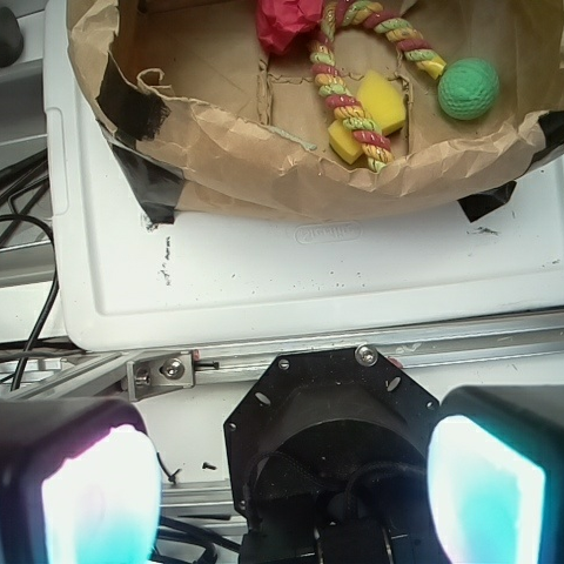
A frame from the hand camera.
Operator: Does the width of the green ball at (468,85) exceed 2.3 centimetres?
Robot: yes
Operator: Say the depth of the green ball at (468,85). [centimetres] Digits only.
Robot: 25.1
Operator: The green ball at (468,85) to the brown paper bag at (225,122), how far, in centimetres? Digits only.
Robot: 18.9
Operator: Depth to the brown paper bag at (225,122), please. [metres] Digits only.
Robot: 0.158
